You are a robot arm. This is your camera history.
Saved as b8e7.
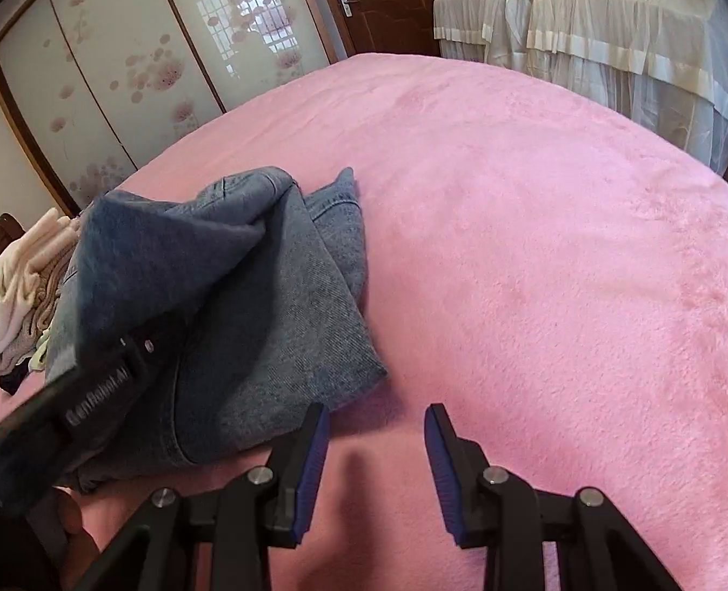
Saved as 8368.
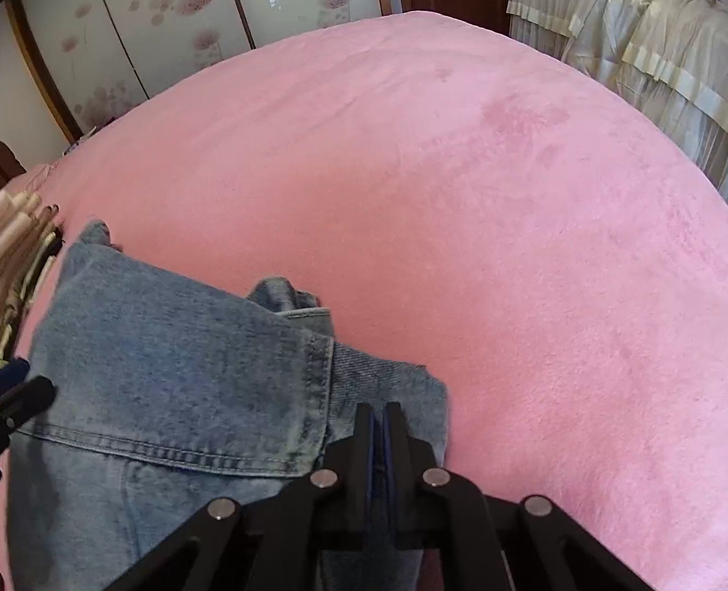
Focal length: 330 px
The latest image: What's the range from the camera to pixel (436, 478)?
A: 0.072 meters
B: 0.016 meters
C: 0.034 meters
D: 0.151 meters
A
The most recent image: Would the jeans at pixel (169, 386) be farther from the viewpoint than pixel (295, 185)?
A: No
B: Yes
A
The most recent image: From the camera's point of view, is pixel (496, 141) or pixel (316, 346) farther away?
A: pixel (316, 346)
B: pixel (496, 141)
B
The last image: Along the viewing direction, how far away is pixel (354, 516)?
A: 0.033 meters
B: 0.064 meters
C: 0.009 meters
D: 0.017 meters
B
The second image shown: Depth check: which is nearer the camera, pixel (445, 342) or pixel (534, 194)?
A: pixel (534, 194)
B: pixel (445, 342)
B
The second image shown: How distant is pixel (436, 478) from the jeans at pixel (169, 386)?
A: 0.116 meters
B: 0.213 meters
A
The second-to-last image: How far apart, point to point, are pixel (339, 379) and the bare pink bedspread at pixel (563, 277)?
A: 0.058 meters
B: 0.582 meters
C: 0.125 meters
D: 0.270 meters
C
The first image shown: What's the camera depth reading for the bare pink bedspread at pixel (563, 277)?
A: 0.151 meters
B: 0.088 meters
A
